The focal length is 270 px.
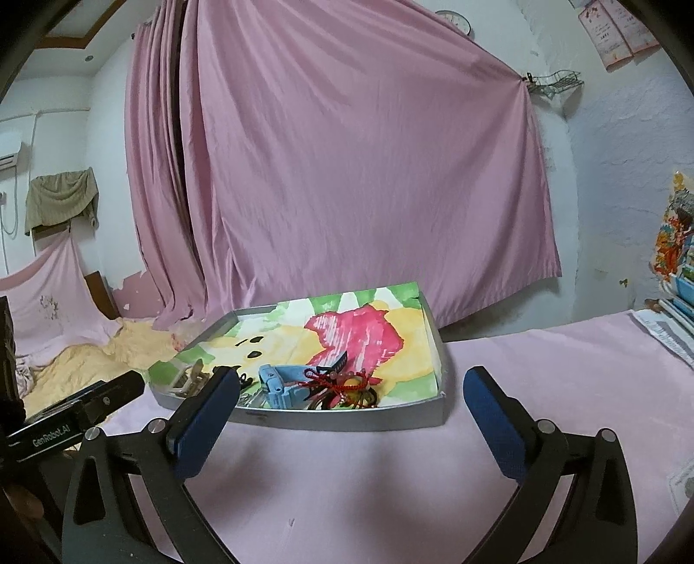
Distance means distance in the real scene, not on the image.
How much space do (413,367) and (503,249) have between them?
868mm

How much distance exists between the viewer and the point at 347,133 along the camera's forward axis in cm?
91.0

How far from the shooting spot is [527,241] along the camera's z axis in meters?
0.89

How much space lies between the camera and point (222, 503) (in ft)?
0.47

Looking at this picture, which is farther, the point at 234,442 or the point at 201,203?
the point at 201,203

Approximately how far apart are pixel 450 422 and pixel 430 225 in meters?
0.87

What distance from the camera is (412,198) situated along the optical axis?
946 mm

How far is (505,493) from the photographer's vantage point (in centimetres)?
12.0

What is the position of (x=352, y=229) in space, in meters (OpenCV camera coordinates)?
(0.010, -0.240, 1.005)

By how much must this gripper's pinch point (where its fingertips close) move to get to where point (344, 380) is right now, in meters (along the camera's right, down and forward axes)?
(-0.006, 0.048, 0.117)

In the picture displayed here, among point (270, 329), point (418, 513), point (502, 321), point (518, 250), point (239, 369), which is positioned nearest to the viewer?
point (418, 513)

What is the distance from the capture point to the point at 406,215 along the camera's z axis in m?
0.97

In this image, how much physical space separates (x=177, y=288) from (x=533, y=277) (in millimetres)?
2020

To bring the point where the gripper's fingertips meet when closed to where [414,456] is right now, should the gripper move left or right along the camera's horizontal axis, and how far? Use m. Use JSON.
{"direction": "right", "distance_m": 0.050}

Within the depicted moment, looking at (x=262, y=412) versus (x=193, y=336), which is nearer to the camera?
(x=262, y=412)

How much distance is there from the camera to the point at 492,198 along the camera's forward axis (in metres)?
0.87

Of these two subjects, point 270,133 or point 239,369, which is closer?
point 239,369

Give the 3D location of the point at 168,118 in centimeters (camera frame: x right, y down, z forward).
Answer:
(-101.8, -97.5, 98.9)

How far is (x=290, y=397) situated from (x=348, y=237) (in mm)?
840

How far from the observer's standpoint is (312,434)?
214 mm

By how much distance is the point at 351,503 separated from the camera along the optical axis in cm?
14.5

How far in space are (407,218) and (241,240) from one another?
0.66 meters

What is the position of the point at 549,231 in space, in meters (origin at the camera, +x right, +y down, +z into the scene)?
(0.838, -0.255, 0.869)

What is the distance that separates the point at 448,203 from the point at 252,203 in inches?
30.53

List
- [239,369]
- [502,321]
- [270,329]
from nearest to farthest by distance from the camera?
[239,369] → [270,329] → [502,321]

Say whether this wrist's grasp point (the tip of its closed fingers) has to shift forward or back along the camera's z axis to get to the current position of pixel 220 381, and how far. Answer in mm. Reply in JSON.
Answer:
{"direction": "back", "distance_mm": 42}

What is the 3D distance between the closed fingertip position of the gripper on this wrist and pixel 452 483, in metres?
0.12
